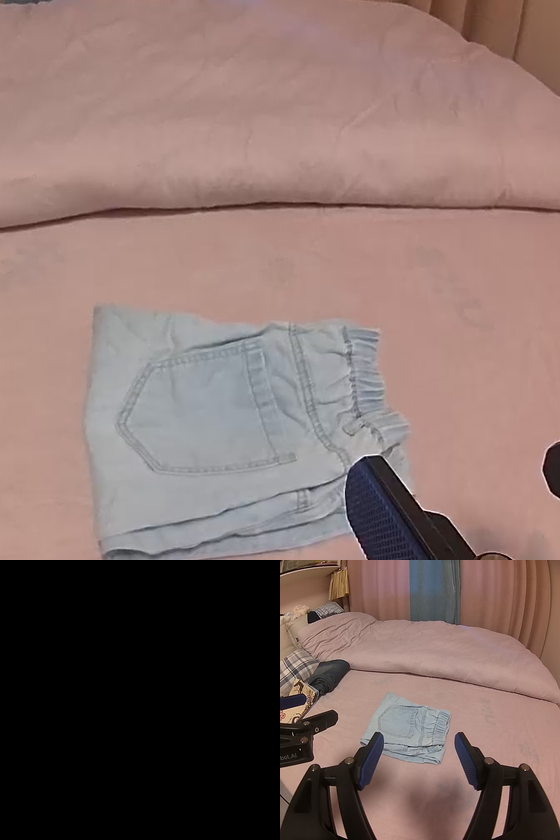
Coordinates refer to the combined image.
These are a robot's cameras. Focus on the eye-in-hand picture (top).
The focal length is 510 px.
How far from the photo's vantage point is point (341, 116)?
2.038 ft

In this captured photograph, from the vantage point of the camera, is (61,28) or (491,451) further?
(61,28)

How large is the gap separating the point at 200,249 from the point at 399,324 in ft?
0.69

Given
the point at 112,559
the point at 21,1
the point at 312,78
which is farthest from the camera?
the point at 21,1

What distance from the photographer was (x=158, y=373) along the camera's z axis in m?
0.36

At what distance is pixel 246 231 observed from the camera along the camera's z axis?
0.55 meters

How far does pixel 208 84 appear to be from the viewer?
673 mm

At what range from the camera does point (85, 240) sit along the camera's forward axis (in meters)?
0.51

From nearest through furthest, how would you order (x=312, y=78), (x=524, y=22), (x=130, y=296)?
(x=130, y=296), (x=312, y=78), (x=524, y=22)

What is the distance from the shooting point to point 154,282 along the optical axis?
48.0 cm

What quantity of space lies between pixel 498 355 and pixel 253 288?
247mm

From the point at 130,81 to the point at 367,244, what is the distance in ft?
1.30

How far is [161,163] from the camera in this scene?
0.53 meters

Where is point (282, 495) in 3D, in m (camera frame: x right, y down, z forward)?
(0.006, 0.133, 0.303)

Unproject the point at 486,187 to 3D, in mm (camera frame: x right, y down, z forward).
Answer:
(274, -120, 629)

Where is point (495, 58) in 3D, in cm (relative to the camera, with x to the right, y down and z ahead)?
(47.0, -45.9, 94.9)

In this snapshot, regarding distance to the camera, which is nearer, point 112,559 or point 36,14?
point 112,559

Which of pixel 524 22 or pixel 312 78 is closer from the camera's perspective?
pixel 312 78

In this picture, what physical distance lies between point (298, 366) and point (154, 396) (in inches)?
4.23

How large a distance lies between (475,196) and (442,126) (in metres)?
0.10

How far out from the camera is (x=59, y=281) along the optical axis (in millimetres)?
466

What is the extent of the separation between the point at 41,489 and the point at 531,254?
58.5 cm

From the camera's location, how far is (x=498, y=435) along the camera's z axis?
0.39 meters
